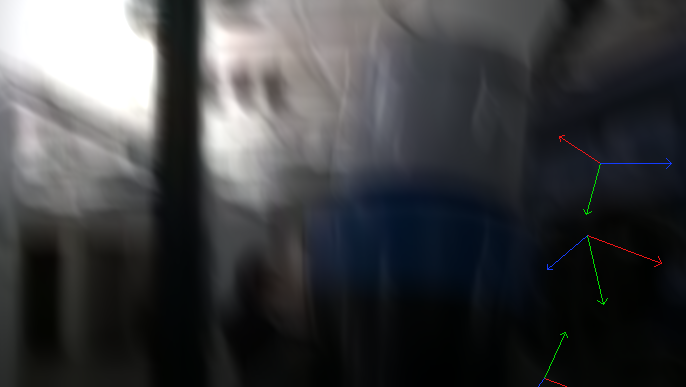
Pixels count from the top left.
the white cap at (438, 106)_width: 1.0 in
